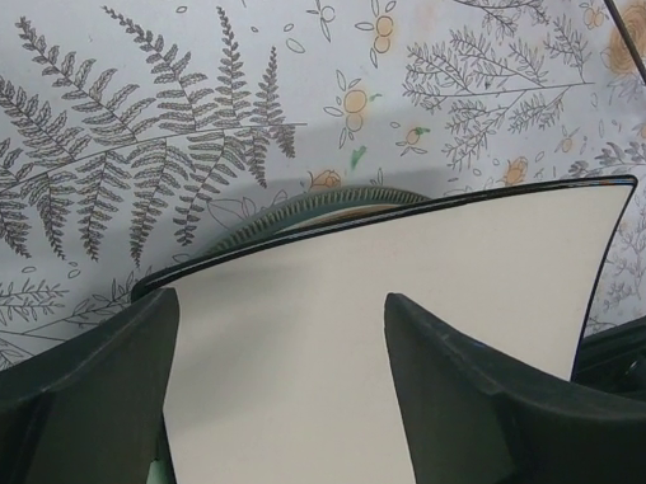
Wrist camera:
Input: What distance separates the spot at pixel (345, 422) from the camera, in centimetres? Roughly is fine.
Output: 23 centimeters.
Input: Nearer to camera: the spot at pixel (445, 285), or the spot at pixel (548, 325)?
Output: The spot at pixel (445, 285).
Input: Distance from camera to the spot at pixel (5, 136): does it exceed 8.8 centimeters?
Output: Yes.
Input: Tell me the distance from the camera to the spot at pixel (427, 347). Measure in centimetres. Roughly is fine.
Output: 11 centimeters.
